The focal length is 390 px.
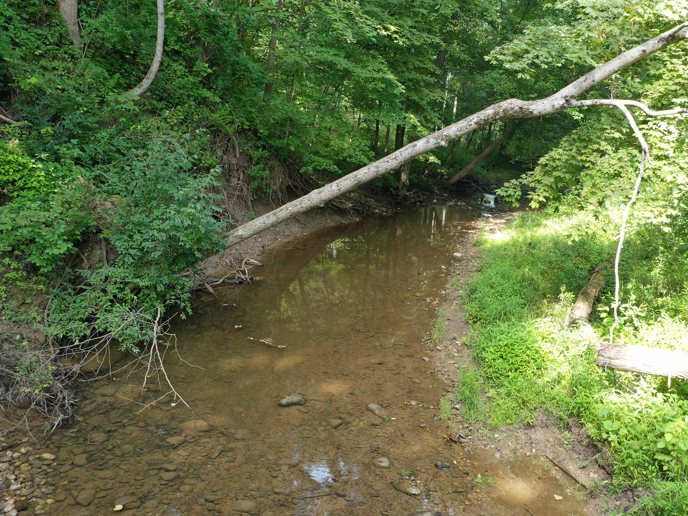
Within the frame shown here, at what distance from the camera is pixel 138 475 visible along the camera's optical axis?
3.88 meters

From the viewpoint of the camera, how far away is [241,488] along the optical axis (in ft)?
12.4

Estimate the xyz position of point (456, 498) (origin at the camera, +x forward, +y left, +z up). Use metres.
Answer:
(3.68, -1.08, -2.29)

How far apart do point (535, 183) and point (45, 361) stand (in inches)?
285

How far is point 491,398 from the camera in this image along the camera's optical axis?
16.1 ft

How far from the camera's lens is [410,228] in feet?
46.7

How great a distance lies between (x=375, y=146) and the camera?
17.8 metres

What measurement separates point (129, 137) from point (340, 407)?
5.79 metres

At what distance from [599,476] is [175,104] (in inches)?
397

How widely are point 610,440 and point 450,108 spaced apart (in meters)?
17.0

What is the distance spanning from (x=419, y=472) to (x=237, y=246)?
24.6 feet

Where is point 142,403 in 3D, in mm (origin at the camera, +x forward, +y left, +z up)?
(4919, 2489, -1797)

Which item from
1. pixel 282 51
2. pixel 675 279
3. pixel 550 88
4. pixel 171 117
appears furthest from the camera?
pixel 550 88

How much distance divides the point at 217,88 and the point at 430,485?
995cm

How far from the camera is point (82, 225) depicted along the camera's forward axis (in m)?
5.59

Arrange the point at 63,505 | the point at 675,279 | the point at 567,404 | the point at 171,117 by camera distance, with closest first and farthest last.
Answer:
the point at 63,505 < the point at 567,404 < the point at 675,279 < the point at 171,117

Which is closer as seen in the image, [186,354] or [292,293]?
[186,354]

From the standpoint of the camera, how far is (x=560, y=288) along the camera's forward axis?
6.73 m

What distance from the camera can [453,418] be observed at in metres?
4.77

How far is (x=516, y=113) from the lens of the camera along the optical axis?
6114 mm

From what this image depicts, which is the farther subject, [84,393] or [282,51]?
[282,51]

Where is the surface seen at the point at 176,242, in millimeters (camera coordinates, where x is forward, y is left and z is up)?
(5987, 2532, 233)
